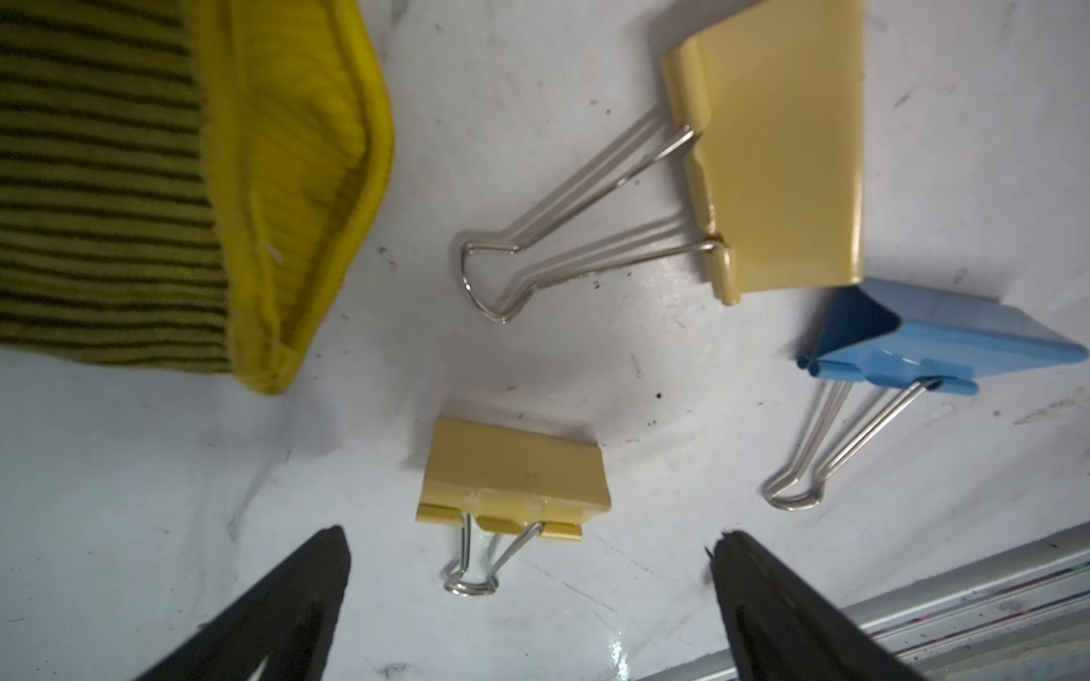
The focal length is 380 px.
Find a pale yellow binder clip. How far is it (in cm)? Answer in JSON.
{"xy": [520, 480], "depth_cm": 10.2}
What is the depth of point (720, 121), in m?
0.07
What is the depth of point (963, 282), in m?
0.10
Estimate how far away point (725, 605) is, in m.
0.09
